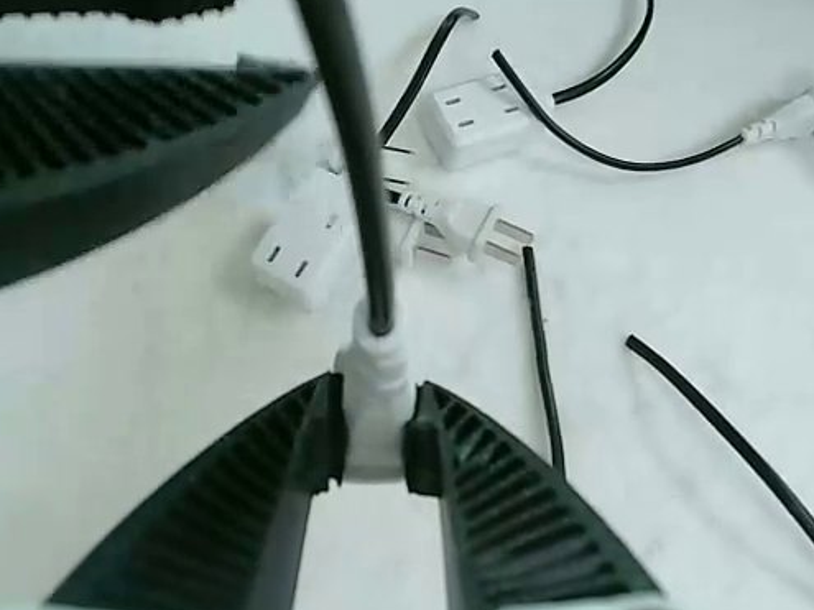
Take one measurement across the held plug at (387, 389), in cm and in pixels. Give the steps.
Real size ≈ 1.2 cm
Opposite edges: (344, 393), (415, 387)
Apparent size = √((415 − 344)² + (393 − 387)²) = 71 px
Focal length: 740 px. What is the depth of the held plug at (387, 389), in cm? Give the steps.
Distance = focal length × real size ÷ apparent size = 740 × 1.2 ÷ 71 = 12.5 cm
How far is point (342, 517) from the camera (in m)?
0.25
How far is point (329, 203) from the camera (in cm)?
28.1
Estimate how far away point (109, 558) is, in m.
0.09
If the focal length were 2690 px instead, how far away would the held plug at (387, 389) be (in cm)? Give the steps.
Distance = focal length × real size ÷ apparent size = 2690 × 1.2 ÷ 71 = 45.5 cm
